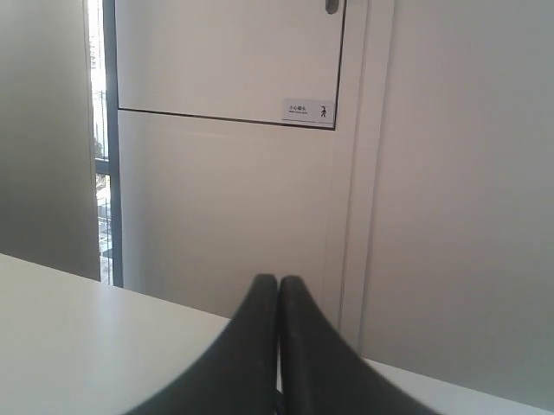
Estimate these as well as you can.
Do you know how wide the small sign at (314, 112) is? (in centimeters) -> 7 centimeters
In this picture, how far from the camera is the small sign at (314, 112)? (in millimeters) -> 1176 millimeters
